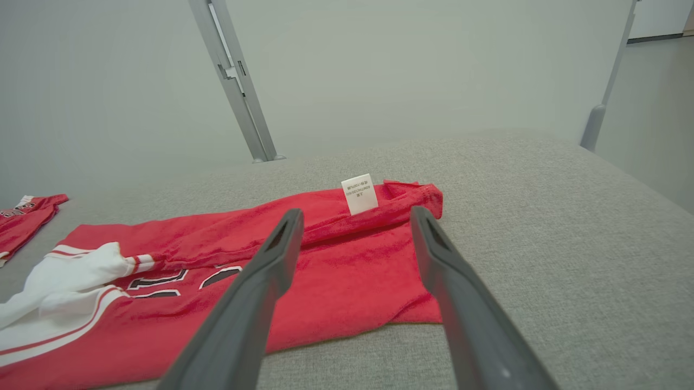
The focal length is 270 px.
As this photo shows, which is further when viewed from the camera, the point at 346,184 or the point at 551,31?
the point at 551,31

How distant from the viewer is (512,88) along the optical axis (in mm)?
703

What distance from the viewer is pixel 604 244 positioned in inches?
8.53

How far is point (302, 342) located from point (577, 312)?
7.45 inches

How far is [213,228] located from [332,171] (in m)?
0.175

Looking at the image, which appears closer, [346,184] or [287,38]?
[346,184]

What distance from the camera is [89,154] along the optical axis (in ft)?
2.578

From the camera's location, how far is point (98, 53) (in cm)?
63.4

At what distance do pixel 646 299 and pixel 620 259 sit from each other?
35mm

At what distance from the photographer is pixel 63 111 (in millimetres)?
710

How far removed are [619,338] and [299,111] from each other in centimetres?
71.9

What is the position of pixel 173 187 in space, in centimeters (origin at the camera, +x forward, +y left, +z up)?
(42.7, 27.9, 1.2)

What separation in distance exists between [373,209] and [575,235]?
176 millimetres

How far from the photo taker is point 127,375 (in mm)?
178

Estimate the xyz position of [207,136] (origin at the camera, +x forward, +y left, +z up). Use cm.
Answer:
(76.5, 40.0, 16.8)

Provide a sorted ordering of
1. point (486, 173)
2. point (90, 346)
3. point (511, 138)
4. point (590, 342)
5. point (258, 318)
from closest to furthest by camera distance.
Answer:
point (258, 318) → point (590, 342) → point (90, 346) → point (486, 173) → point (511, 138)

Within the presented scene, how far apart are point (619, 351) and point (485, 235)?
0.113 m

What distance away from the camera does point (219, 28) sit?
0.619 m

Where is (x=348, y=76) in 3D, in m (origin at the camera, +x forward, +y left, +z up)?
(0.681, -0.005, 0.303)

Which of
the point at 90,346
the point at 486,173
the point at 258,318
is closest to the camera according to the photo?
the point at 258,318

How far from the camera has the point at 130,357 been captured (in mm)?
185

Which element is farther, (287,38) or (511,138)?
(287,38)

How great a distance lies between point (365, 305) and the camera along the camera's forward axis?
0.192 m
